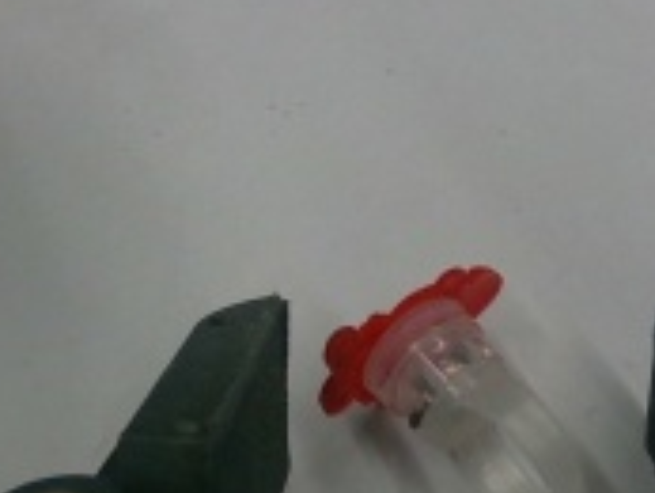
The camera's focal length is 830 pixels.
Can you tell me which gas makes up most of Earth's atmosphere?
Nitrogen makes up most of Earth's atmosphere.
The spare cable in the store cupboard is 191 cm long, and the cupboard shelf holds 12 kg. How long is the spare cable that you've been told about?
The spare cable is 191 cm long.
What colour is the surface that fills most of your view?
The surface is a pale grey.
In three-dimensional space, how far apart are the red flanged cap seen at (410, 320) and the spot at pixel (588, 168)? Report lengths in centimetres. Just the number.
5.0
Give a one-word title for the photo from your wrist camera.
Gripping
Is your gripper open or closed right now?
My gripper is open.
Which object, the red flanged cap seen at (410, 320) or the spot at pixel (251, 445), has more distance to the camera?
red flanged cap seen at (410, 320)
